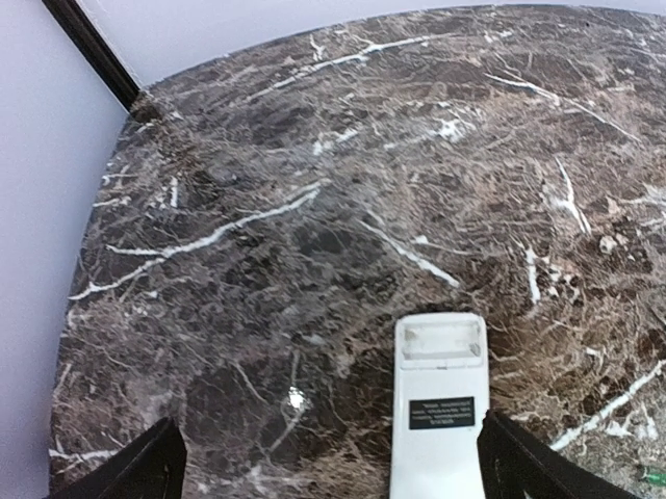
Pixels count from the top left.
- Depth of point (159, 54) from the viewer, in mm? Digits only.
= 459
- Depth of point (188, 201) from the viewer, in mm? Digits only.
= 320
- Depth of point (517, 128) from the viewer, in mm? Digits only.
= 267
- Depth of point (512, 146) from the viewer, in mm? Digits only.
= 260
- Depth of point (134, 290) from the viewer, in mm? Digits only.
= 287
- Depth of point (325, 454) from the viewer, in mm? Digits only.
= 193
- How far is point (181, 450) from me, looking through this camera, in mm? Digits only.
= 91
